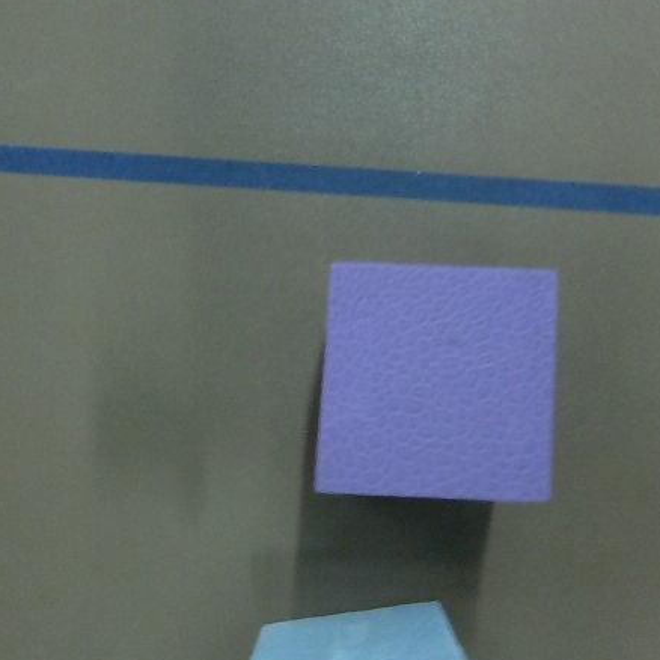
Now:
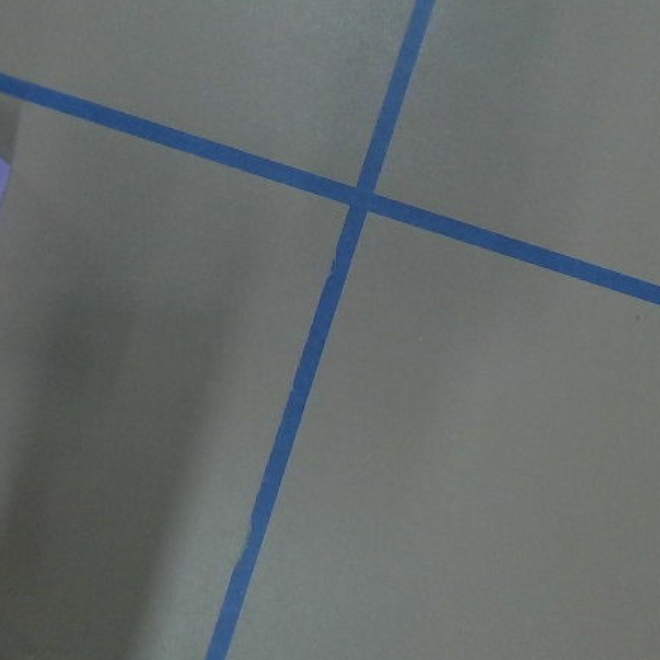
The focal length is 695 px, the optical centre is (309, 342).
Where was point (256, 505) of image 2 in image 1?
out of view
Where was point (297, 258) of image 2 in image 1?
out of view
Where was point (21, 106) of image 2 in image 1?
[491, 214]
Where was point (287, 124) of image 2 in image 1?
out of view
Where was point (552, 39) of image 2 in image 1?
out of view
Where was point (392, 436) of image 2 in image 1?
out of view
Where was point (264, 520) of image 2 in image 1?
out of view
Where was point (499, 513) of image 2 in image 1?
out of view
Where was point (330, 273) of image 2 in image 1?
out of view
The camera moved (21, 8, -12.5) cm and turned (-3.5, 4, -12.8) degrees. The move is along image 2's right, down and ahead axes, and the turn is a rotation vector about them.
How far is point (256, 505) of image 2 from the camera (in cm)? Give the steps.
Match in image 1: out of view, so can't triangulate
Depth ≈ 36.8 cm
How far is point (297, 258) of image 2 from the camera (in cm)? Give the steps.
Match in image 1: out of view, so can't triangulate
Depth ≈ 37.4 cm
